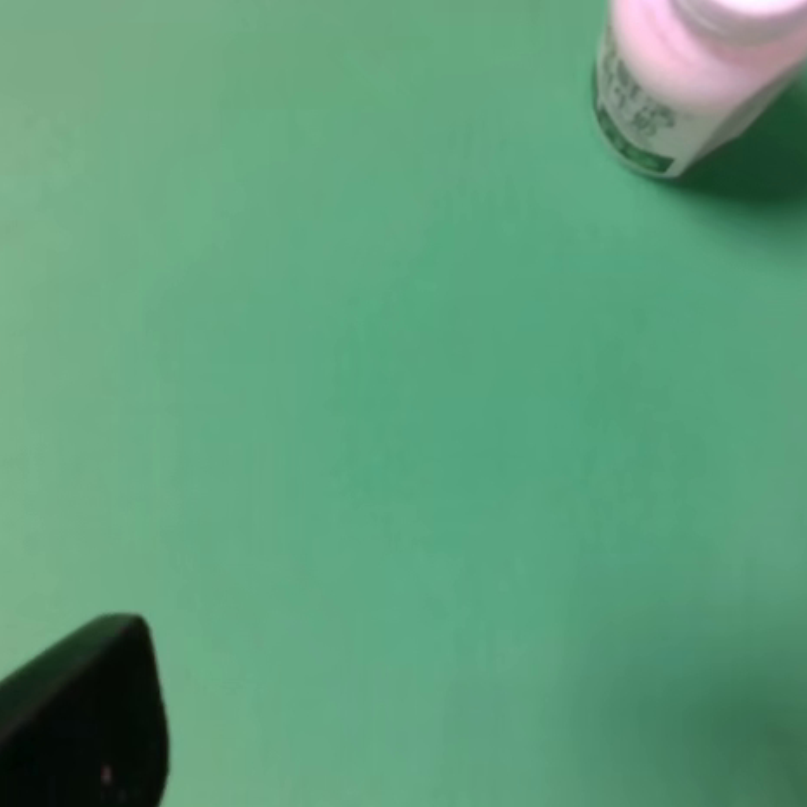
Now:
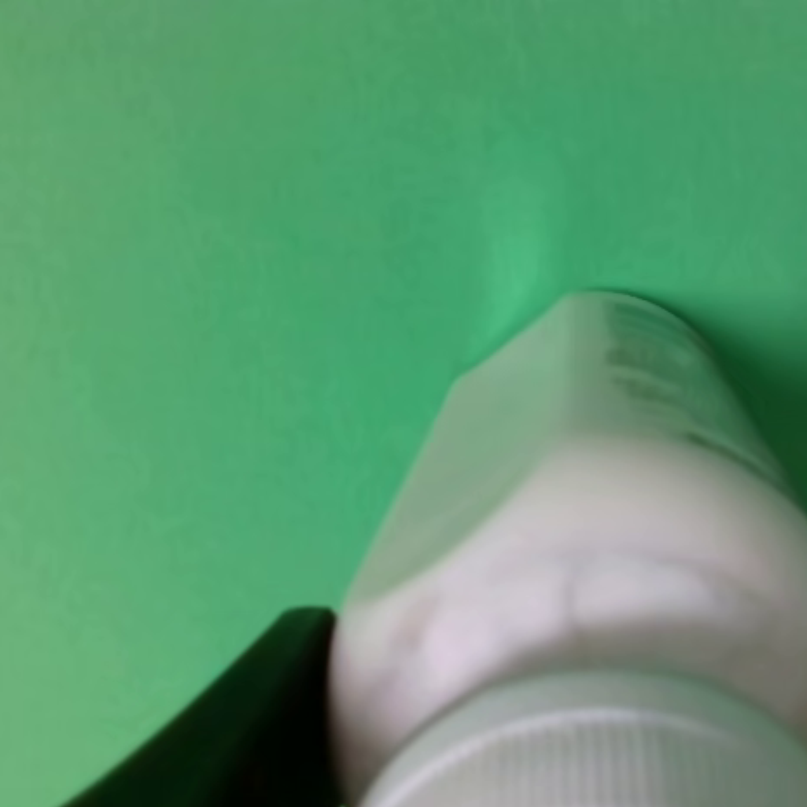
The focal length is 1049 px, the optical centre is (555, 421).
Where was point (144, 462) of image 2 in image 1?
[403, 109]
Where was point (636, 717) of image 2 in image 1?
out of view
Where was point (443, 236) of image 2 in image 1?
out of view
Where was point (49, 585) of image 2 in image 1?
[336, 183]
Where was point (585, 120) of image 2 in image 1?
out of view
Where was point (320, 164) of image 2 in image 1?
out of view
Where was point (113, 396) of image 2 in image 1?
[391, 68]
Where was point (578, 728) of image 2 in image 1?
out of view
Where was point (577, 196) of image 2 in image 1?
out of view
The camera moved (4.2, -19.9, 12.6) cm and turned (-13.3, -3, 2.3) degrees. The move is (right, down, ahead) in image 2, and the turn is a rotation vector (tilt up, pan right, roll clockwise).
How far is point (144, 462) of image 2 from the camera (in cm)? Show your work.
Same point in image 1: (403, 109)
Lens distortion: small
Without the rotation = (403, 109) rotated by (13.3, 3, -2.3) degrees = (427, -172)
Shift in y = -172 - 462 = -634 px
Pixels from centre = -172 - 421 = -593 px
Depth = (focal length × move down - pixels from centre × move ahead) / shift = (1049 × (-19.9) - (-593) × 12.6) / (-634) = (-20875.1 - (-7471.8)) / (-634) = -13403.3 / (-634) = 21.1 cm
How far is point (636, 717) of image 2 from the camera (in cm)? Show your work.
Same point in image 1: out of view, so can't triangulate
Depth ≈ 7.9 cm
